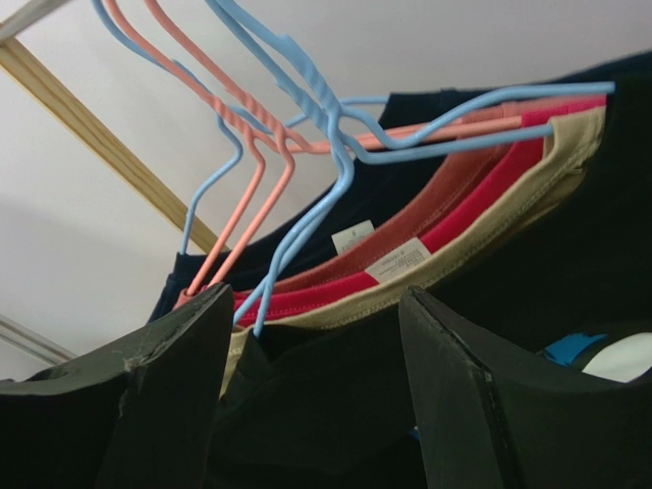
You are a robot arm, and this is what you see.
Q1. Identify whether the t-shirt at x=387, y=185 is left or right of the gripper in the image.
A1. The t-shirt at x=387, y=185? right.

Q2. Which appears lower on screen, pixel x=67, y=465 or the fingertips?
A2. In the picture, pixel x=67, y=465 appears lower than the fingertips.

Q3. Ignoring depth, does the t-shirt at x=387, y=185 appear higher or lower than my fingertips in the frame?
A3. In the frame, the t-shirt at x=387, y=185 appears higher than the fingertips.

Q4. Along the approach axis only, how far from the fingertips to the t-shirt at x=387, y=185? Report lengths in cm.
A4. 9.6 centimeters or so.

